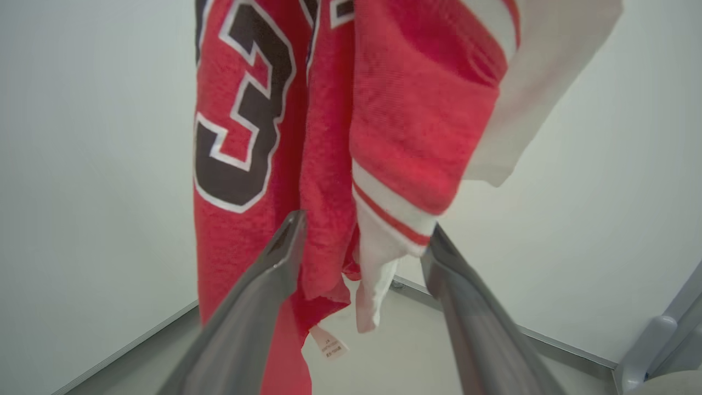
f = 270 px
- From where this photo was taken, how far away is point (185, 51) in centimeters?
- 45.0 cm.
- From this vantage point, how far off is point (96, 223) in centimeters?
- 40.9 cm.
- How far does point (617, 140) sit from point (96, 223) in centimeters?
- 84.5 cm.
